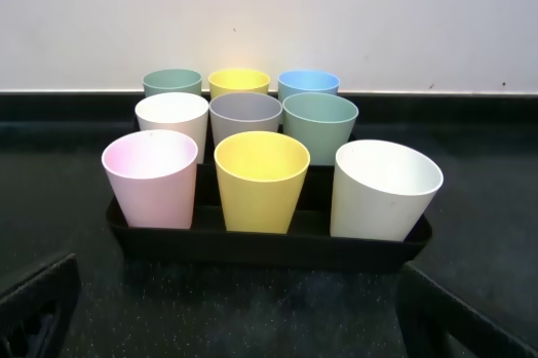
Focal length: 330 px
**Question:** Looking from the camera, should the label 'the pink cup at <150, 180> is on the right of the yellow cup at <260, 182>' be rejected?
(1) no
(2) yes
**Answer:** (2)

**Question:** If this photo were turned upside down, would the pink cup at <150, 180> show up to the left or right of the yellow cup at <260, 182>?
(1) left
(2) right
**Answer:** (2)

